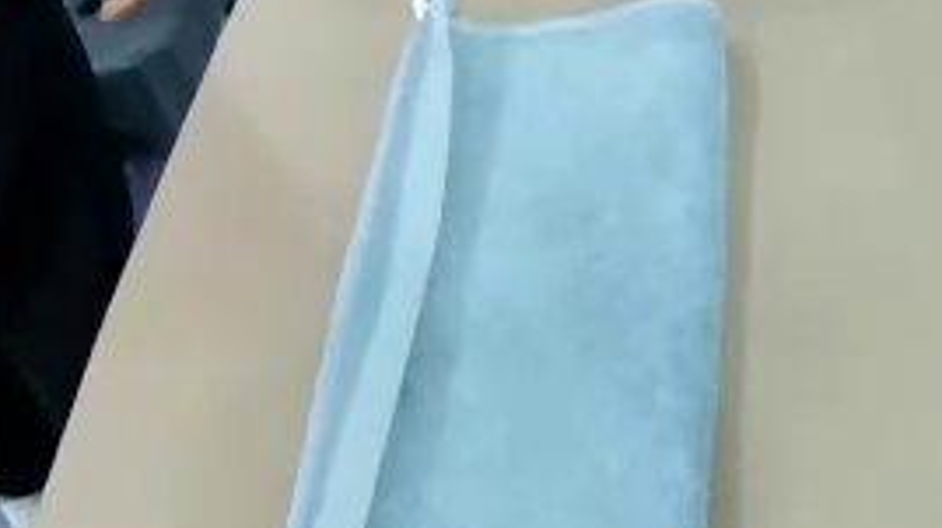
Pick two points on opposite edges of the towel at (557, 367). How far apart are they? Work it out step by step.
Physical size ≈ 16.1 cm
Endpoints: (326, 340), (716, 386)
Size in the image = √((716 - 326)² + (386 - 340)²) = 393 px
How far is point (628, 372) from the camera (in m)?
0.498
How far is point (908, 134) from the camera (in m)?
0.544
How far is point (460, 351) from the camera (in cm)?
50.9
